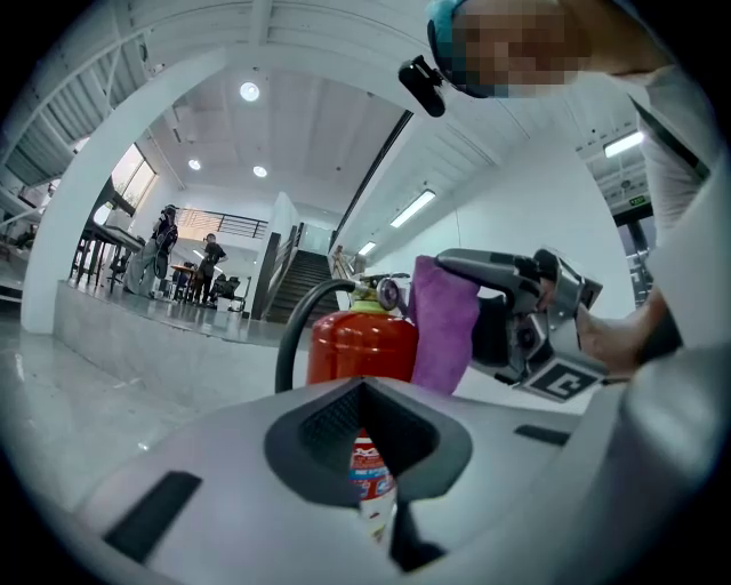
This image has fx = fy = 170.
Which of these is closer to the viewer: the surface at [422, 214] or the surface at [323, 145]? surface at [422, 214]
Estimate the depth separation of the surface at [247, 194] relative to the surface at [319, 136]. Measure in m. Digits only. 1.50
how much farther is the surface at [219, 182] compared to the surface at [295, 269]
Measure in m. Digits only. 0.79
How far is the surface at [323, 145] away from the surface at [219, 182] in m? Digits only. 4.49
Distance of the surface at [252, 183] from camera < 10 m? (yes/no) Yes.
